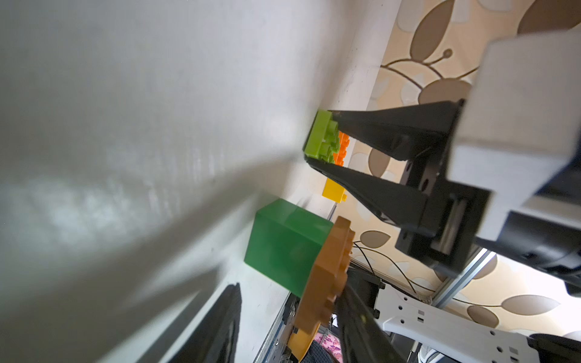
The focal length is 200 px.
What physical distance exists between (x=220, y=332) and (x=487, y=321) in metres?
0.939

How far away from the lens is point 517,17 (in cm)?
38.0

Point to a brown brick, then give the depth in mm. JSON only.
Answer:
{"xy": [327, 270], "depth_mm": 77}

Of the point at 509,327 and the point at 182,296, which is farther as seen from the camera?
the point at 509,327

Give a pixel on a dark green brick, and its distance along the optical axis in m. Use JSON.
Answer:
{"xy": [283, 245], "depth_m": 0.105}

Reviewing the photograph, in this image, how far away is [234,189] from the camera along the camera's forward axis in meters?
0.081

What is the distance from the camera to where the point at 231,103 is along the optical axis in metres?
0.059

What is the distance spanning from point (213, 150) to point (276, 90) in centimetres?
3.4

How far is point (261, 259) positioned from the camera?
111 mm

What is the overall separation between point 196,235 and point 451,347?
42.9 cm

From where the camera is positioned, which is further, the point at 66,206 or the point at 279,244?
the point at 279,244

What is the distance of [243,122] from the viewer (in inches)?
2.68

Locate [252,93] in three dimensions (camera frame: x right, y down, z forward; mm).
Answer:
(-12, -27, 66)

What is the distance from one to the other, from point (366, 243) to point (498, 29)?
600mm

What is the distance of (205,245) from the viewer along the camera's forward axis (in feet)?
0.253

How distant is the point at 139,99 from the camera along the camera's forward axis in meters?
0.039

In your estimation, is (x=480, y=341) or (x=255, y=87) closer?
(x=255, y=87)

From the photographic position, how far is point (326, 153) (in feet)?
0.516

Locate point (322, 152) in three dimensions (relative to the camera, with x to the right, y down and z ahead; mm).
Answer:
(25, -20, 155)
